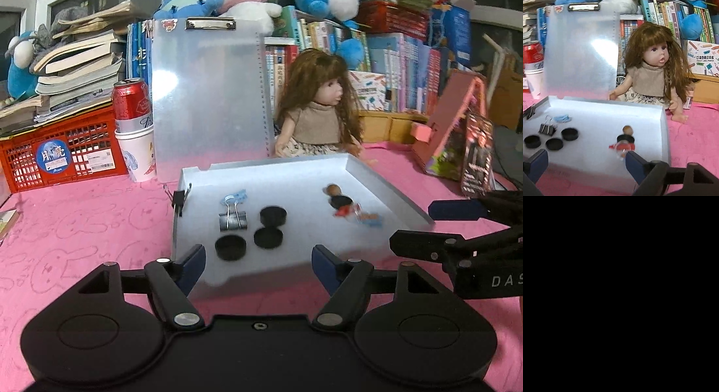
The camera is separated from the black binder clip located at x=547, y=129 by 319 mm.
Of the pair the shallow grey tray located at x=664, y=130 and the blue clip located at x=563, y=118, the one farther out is the blue clip.
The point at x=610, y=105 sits 411 mm from the camera.
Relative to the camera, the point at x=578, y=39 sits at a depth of 479 mm.
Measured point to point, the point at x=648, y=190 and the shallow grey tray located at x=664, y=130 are 264 mm apart.
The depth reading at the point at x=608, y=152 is 285 mm.
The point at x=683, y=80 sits 420 mm from the camera.
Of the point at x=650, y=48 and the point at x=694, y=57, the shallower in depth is the point at x=650, y=48.
